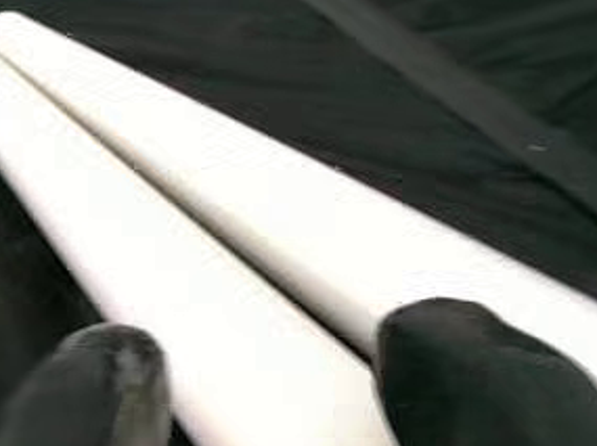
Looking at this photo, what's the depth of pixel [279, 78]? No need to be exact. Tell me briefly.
I'd estimate 0.31 meters.
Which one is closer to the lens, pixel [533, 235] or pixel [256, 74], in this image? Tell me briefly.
Pixel [533, 235] is the nearer one.
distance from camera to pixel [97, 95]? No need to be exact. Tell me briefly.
I'd say 0.27 meters.
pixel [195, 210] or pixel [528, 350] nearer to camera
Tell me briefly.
Pixel [528, 350] is the nearer one.
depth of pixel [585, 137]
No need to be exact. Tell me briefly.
The depth is 0.26 meters.
